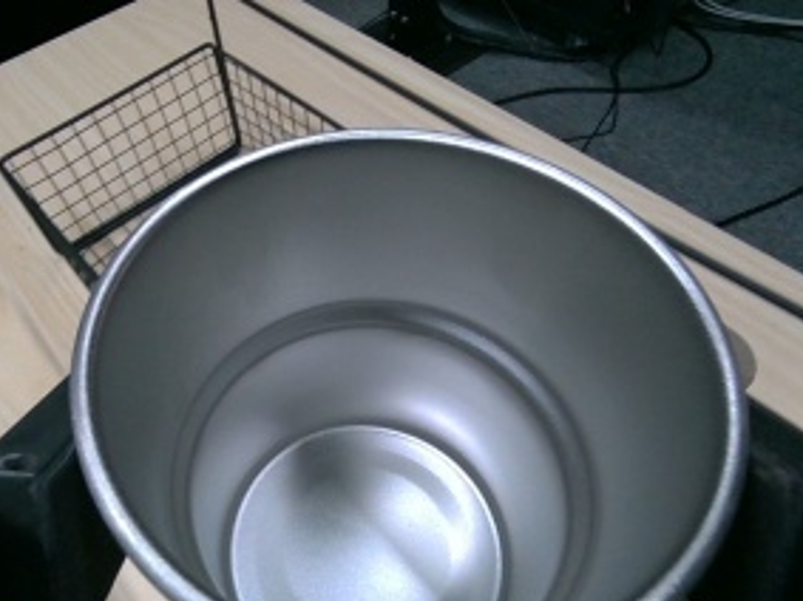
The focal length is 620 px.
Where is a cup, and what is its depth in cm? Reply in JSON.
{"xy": [401, 426], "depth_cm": 12.4}
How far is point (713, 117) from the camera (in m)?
1.347
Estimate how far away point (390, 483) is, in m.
0.120
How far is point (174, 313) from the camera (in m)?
0.088
